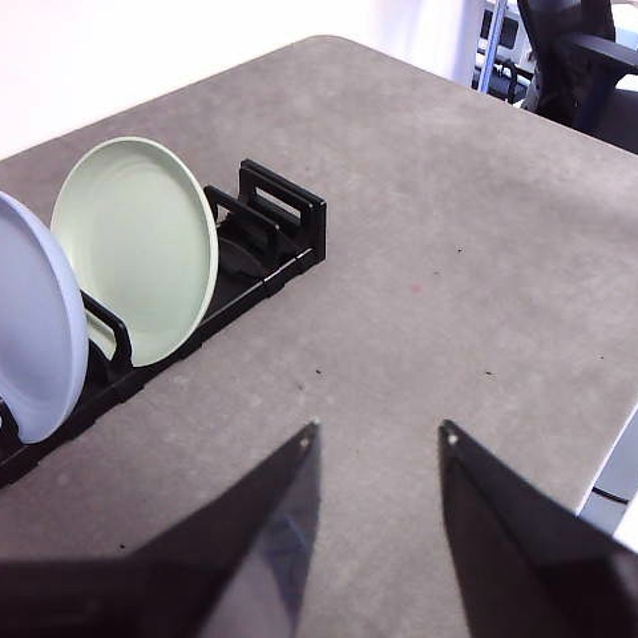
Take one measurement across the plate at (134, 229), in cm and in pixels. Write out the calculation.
Physical size ≈ 18.7 cm
Opposite edges: (85, 154), (197, 322)
Size in pixels = √((197 - 85)² + (322 - 154)²) = 202 px
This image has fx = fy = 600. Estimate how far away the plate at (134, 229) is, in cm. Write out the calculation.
Distance = focal length · physical size / size in pixels = 600 · 18.7 / 202 = 55.5 cm
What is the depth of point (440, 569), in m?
0.45
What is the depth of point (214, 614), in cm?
7.2
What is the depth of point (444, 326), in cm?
62.4
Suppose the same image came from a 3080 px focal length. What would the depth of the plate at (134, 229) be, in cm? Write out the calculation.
Distance = focal length · physical size / size in pixels = 3080 · 18.7 / 202 = 285.1 cm
